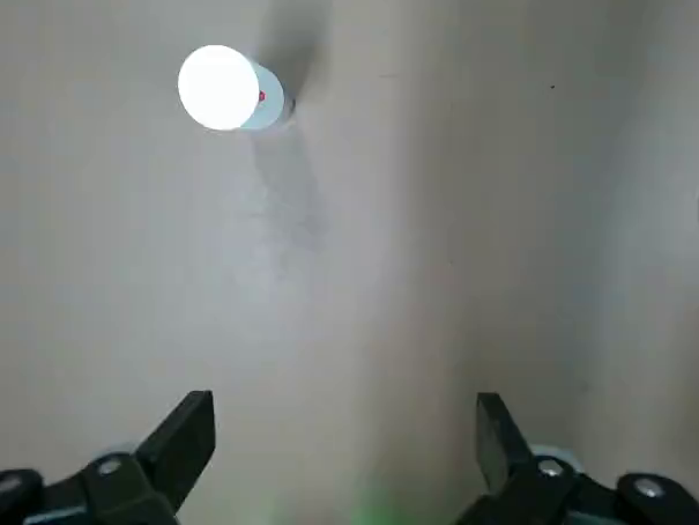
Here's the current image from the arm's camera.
Robot, is the oil pot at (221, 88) under 20 cm from your finger tips? Yes or no? -> No.
